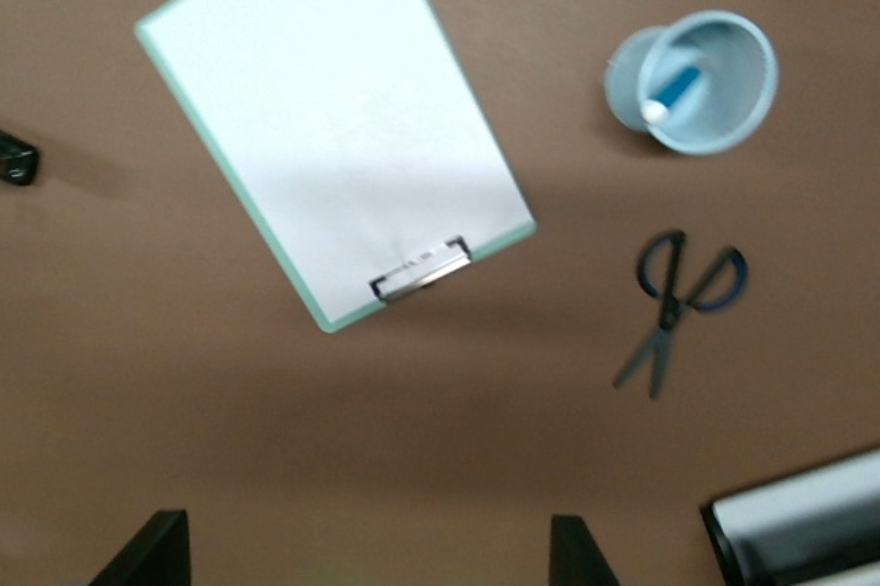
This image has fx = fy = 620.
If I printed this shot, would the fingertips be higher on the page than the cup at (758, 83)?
No
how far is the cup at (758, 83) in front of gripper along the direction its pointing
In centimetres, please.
Approx. 27.7 cm
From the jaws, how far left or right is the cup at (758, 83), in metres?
0.250 m to the right
